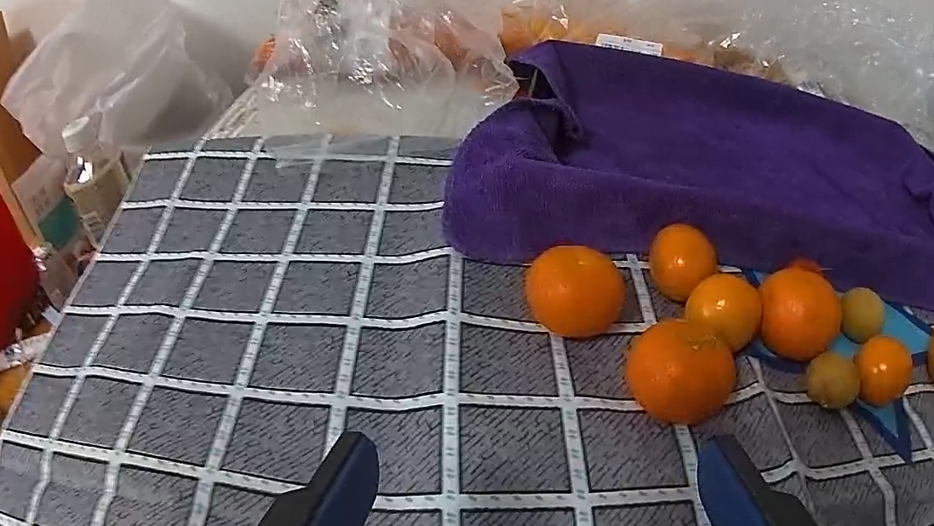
Find the true width of the rough orange near (572, 286). I need it in m. 0.039 metres.
Please compute the straight-line distance between the rough orange near (572, 286) and the purple towel near (638, 143). I need it in m. 0.170 metres.
